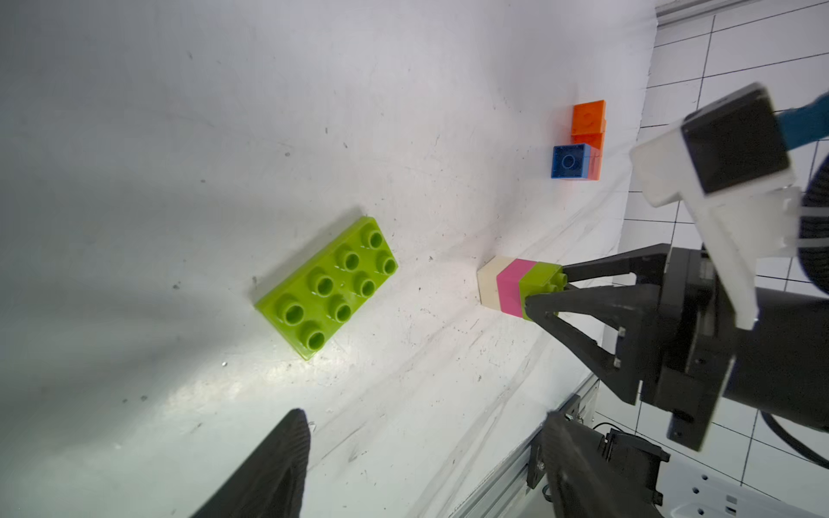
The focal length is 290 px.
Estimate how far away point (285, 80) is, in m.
0.12
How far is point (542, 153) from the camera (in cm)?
29.9
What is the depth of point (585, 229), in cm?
45.3
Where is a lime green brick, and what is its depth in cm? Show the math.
Position in the image: (309, 306)
Endpoints: (280, 332), (385, 240)
Apparent size = √((385 − 280)² + (332 − 240)²) = 140 px
Actual size ≈ 6.1 cm
Depth = focal length × actual size / apparent size = 290 × 6.1 / 140 = 12.6 cm
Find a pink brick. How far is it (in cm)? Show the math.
Position in the image: (516, 270)
Endpoints: (505, 312), (519, 259)
Apparent size = √((519 − 505)² + (312 − 259)²) = 55 px
Actual size ≈ 4.2 cm
Depth = focal length × actual size / apparent size = 290 × 4.2 / 55 = 22.1 cm
